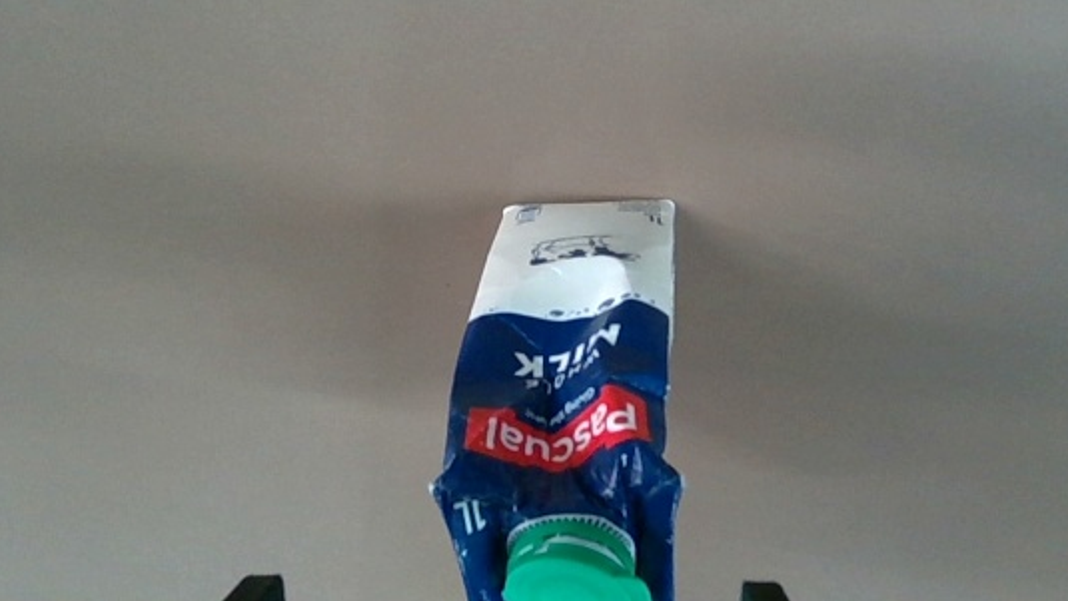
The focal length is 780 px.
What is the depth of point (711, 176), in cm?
32.6
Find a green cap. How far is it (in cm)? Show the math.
Position in the image: (577, 578)
Edge pixels: (506, 578), (641, 578)
Apparent span = 641 - 506 = 135 px
Real span: about 3.1 cm
Depth = focal length * real span / apparent span = 780 * 3.1 / 135 = 17.9 cm
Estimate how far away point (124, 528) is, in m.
0.45
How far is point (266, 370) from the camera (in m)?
0.39
